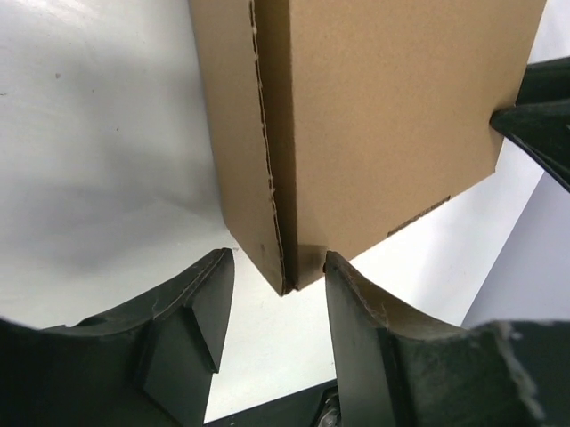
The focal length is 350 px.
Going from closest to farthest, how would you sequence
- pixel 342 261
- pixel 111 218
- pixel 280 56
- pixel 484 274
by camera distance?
pixel 280 56 < pixel 342 261 < pixel 111 218 < pixel 484 274

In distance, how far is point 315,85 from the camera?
0.11m

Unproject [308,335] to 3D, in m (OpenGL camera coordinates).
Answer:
(0.017, -0.100, -0.294)

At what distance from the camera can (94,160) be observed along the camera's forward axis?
0.14 m

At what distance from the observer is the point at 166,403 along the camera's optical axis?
7.4cm

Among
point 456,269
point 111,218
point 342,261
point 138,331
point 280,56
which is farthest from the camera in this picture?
point 456,269

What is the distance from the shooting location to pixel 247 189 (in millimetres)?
145

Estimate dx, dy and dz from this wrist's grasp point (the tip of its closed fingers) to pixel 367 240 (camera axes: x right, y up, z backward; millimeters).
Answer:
(43, 5, -21)

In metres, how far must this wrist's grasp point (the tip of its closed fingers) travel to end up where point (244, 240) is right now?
0.03

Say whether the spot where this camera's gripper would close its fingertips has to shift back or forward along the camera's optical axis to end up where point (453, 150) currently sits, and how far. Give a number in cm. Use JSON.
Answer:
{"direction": "forward", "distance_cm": 4.2}

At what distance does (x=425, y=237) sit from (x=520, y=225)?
0.34m

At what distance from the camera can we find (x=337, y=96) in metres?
0.12

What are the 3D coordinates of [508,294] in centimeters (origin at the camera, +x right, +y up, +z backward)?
(37.3, -13.1, -58.7)

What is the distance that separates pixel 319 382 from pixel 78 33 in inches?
13.29

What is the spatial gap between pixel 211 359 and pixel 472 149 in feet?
0.61

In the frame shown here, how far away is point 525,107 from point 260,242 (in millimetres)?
169

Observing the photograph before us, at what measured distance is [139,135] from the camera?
14.3 cm

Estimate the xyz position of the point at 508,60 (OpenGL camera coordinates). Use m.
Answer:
(0.120, 0.086, -0.188)

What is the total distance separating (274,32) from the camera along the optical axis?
0.327 feet

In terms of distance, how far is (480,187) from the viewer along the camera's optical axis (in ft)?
1.30

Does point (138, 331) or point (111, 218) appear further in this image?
point (111, 218)

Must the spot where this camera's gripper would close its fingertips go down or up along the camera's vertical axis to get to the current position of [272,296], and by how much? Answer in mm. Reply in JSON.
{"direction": "down", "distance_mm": 39}

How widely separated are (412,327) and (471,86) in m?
0.15

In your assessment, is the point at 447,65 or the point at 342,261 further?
the point at 447,65

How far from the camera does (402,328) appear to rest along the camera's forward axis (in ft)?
0.22

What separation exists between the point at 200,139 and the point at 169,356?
4.35 inches

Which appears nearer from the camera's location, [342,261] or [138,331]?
[138,331]
